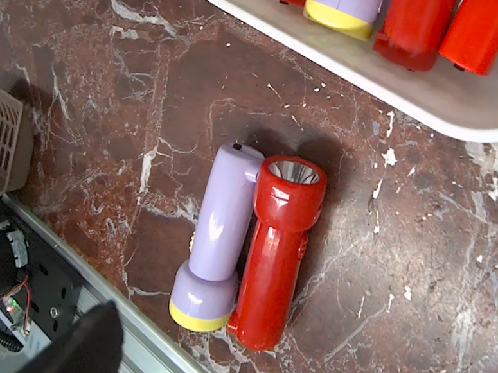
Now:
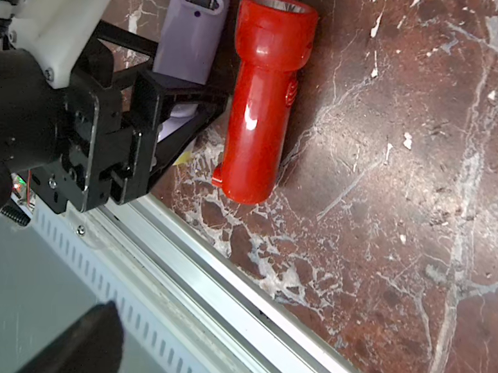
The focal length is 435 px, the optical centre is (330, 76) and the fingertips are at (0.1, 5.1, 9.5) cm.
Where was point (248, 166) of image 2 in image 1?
[261, 313]
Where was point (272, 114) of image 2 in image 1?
[284, 267]
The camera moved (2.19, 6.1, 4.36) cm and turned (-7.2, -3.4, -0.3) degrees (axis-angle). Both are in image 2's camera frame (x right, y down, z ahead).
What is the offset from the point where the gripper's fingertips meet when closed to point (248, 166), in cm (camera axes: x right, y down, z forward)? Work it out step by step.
Match in image 1: (261, 313)
Lens distortion: small, but non-square pixels can throw off triangulation
Depth by eye ≈ 26.6 cm
Right of the camera ≈ -5.0 cm
Down from the camera ≈ 5.2 cm
From the fingertips = (right, down, depth) - fingertips = (-5.0, 5.2, 26.6) - (0.1, 5.1, 9.5) = (-5.1, 0.1, 17.1) cm
If I closed now, would that point be between the fingertips? no
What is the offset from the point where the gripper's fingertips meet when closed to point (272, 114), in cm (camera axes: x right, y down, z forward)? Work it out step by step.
Match in image 1: (284, 267)
Lens distortion: small, but non-square pixels can throw off triangulation
Depth by eye ≈ 25.8 cm
Right of the camera ≈ -3.4 cm
Down from the camera ≈ 2.1 cm
From the fingertips = (right, down, depth) - fingertips = (-3.4, 2.1, 25.8) - (0.1, 5.1, 9.5) = (-3.5, -3.0, 16.3) cm
If I closed now, would that point be between the fingertips? no
